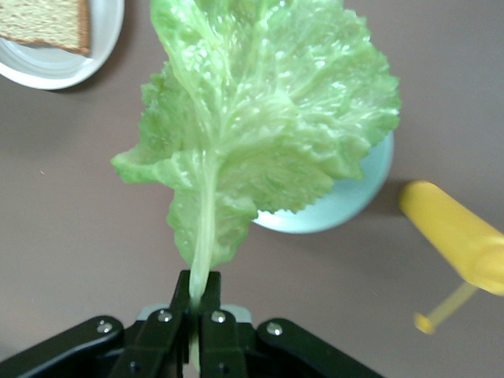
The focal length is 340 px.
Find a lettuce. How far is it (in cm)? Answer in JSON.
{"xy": [273, 95], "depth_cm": 13.2}
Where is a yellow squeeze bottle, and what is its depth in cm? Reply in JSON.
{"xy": [465, 240], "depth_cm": 28.1}
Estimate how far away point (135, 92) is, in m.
0.41
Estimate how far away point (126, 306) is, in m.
0.51
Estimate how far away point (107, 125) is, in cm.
42.6
